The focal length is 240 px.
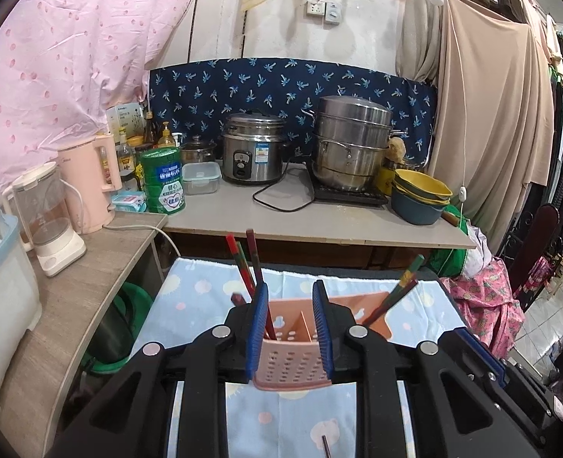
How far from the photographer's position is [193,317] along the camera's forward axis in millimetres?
384

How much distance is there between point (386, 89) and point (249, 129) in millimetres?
704

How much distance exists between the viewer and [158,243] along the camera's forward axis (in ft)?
2.27

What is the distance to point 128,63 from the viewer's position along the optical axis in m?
0.65

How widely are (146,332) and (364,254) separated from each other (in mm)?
719

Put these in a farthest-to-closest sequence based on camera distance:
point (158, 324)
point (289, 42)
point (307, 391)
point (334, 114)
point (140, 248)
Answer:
1. point (289, 42)
2. point (334, 114)
3. point (140, 248)
4. point (158, 324)
5. point (307, 391)

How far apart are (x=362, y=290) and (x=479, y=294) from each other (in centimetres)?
68.7

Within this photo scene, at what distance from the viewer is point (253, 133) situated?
78.2cm

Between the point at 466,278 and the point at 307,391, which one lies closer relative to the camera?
the point at 307,391

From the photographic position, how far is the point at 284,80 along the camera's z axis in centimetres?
89.7

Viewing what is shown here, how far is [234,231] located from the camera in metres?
0.61

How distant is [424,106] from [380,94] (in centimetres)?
23.2

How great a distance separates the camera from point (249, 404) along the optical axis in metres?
0.27

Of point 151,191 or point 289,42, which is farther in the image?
point 289,42

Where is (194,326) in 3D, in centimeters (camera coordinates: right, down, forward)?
(-15.3, 17.0, 36.7)

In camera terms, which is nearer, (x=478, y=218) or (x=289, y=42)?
(x=289, y=42)

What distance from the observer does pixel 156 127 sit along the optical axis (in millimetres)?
1014

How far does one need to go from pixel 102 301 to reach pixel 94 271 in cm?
9.9

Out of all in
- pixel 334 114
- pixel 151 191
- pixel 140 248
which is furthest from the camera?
pixel 334 114

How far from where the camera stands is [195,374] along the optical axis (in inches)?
2.23

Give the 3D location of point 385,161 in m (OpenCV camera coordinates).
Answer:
(0.448, -0.289, 0.913)

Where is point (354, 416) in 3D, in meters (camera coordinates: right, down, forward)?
(0.104, 0.276, 0.251)

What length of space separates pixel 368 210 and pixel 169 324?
0.72 m
